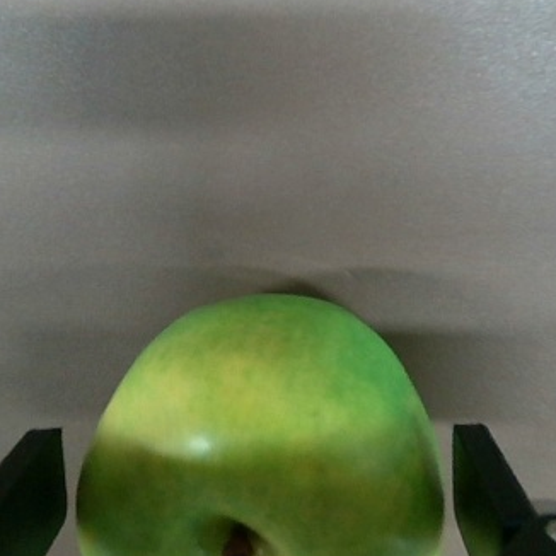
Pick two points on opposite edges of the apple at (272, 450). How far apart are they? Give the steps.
True size ~ 7.2 cm
Edges: (89, 450), (435, 450)
Apparent size = 435 - 89 = 346 px
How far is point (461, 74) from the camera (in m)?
0.164
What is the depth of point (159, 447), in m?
0.125
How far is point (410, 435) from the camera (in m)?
0.135
